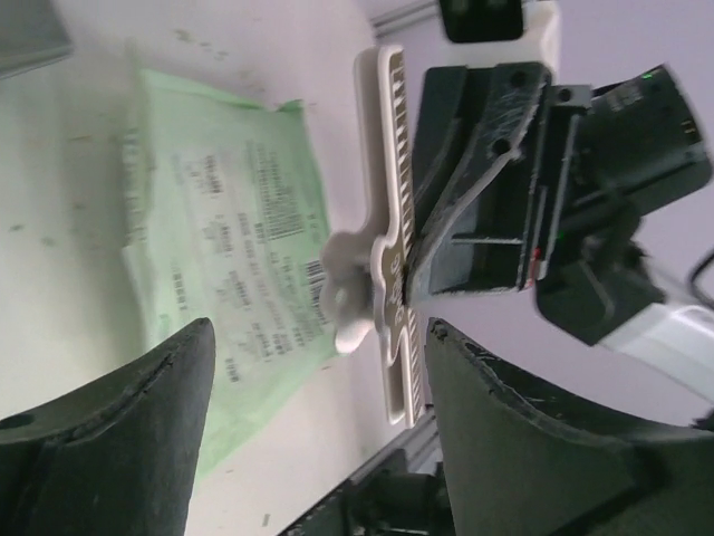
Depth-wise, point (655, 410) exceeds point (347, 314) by 57.9 cm.
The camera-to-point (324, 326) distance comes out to 44.6 cm.
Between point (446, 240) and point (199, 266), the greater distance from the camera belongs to point (199, 266).
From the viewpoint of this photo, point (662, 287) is 31.9 cm away.
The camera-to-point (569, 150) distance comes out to 22.5 cm.
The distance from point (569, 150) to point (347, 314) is 13.6 cm.
